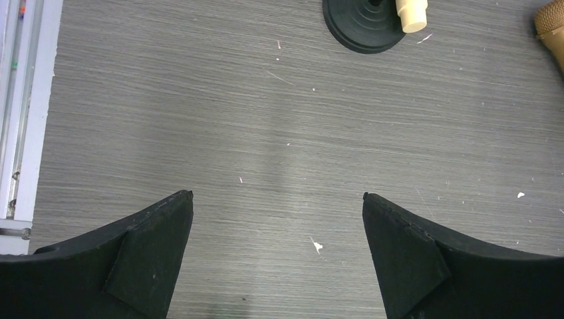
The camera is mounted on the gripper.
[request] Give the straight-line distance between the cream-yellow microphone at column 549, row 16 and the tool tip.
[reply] 42.7 cm
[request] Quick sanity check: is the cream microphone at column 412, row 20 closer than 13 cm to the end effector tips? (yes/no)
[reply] no
